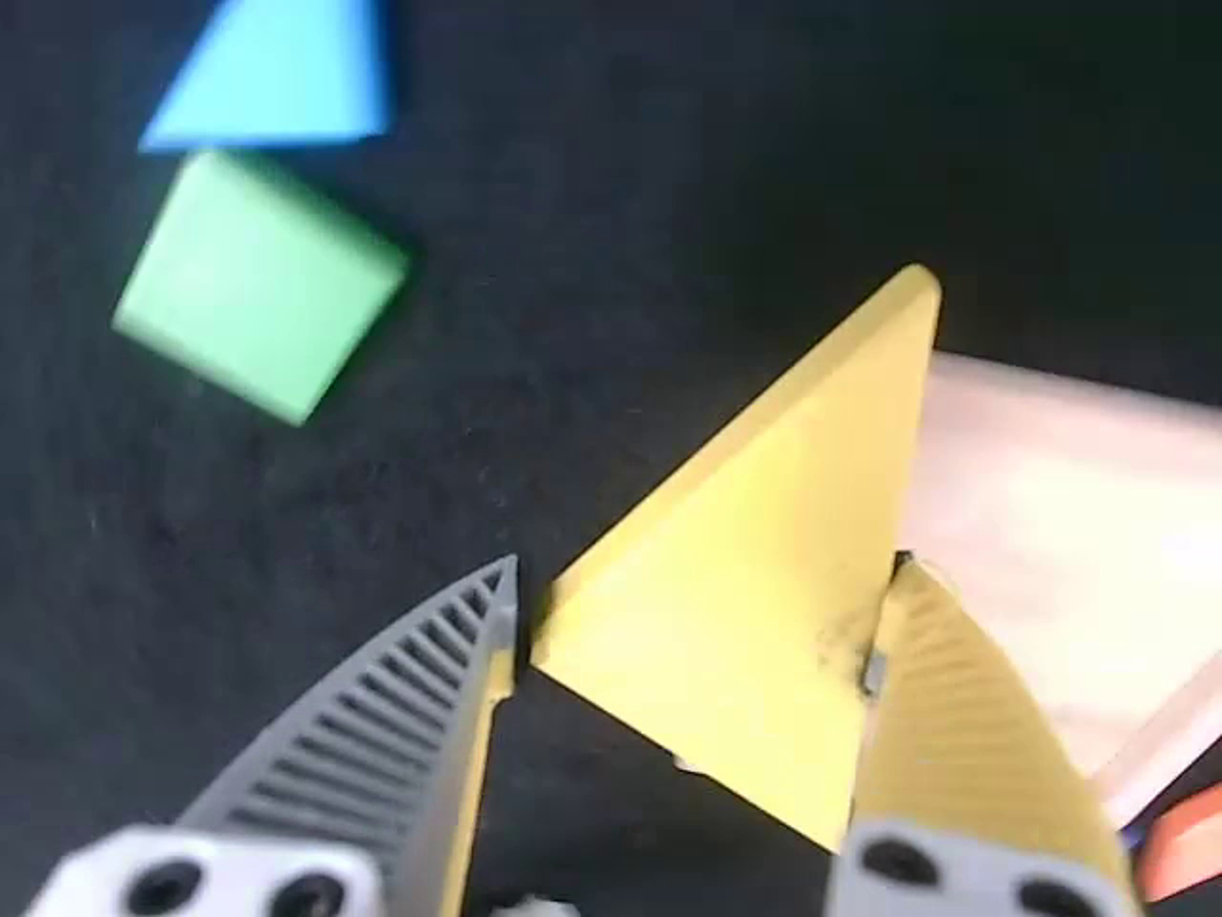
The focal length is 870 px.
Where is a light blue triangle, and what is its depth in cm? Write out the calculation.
Location: (277, 77)
Opposite edges: (175, 77), (387, 68)
Size in pixels = √((387 - 175)² + (77 - 68)²) = 212 px
True size ≈ 3.1 cm
Depth = focal length × true size / size in pixels = 870 × 3.1 / 212 = 12.7 cm
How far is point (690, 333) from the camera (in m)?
0.146
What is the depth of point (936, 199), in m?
0.132
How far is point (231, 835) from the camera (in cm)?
7.8
